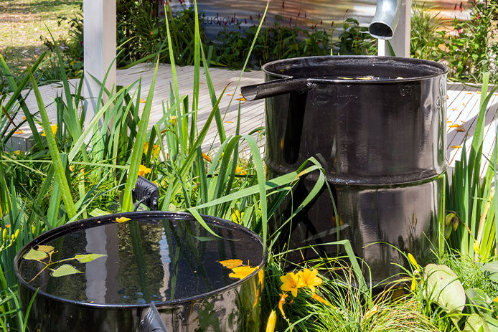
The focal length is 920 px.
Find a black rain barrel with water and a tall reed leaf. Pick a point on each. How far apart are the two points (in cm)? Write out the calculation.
Black rain barrel with water: at (358, 153), depth ≈ 255.8 cm
Tall reed leaf: at (138, 146), depth ≈ 259.4 cm
Gap across the image ≈ 61.5 cm
Depth gap = 259.4 - 255.8 = 3.6 cm
Straight-line distance = √(gap across the image² + depth gap²) = √(61.5² + 3.6²) = 61.6 cm
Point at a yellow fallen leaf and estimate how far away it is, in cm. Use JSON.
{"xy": [242, 272], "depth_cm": 209.8}
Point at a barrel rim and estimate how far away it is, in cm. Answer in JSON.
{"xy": [138, 217], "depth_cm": 238.4}
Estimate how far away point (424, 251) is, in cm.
272.1
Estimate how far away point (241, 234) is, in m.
2.311
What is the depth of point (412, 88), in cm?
256.0
